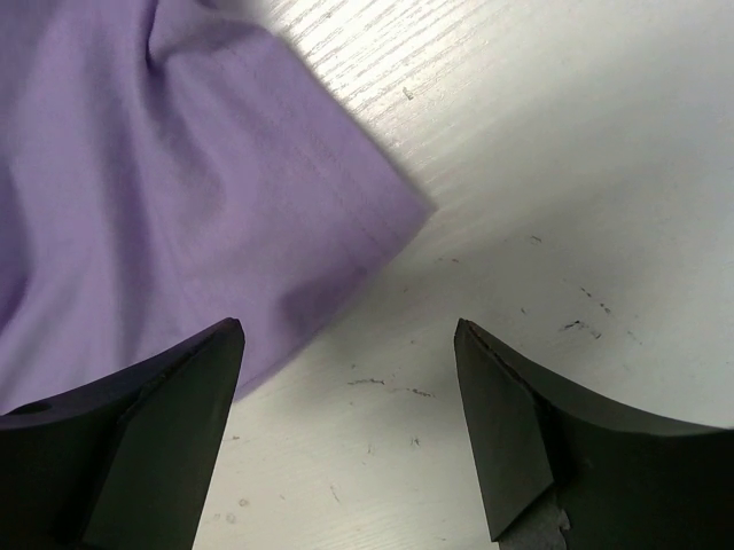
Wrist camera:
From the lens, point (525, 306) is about 6.6 inches away.
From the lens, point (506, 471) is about 3.9 inches away.
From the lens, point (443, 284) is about 6.6 inches away.
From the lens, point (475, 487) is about 8.0 inches away.
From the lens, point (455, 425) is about 7.5 inches away.
